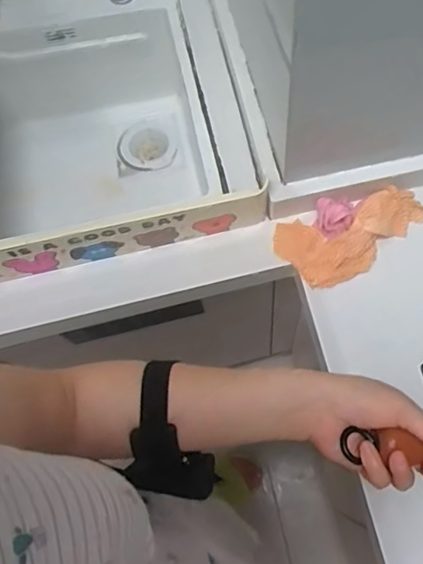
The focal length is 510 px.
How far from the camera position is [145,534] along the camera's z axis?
304mm

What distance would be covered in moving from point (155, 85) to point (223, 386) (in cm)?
66.8

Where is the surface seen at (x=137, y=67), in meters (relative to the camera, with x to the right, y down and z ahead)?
(-0.123, -0.368, 0.864)

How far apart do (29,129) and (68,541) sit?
2.661 ft

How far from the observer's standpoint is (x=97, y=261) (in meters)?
0.647

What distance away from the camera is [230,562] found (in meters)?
0.463

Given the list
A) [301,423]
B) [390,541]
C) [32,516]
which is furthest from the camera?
[390,541]

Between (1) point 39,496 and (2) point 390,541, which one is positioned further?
(2) point 390,541

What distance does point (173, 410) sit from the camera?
0.414 metres

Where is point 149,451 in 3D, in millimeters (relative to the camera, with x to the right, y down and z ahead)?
(-48, 138, 459)

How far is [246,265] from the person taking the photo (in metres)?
0.621

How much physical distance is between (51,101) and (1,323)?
0.441 meters

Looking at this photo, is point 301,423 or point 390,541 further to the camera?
point 390,541

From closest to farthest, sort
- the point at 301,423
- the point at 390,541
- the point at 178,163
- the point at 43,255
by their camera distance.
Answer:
the point at 301,423, the point at 390,541, the point at 43,255, the point at 178,163

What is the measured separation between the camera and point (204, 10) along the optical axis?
882 mm

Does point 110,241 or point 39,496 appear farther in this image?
point 110,241

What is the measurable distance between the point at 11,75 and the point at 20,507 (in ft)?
2.530

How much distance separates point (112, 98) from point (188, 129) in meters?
0.153

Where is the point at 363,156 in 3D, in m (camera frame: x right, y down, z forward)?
(0.184, -0.153, 0.583)

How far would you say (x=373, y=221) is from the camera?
602 mm

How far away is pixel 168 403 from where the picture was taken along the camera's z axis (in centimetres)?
41.7

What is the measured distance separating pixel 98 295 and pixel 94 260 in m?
0.042

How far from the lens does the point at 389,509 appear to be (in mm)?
539
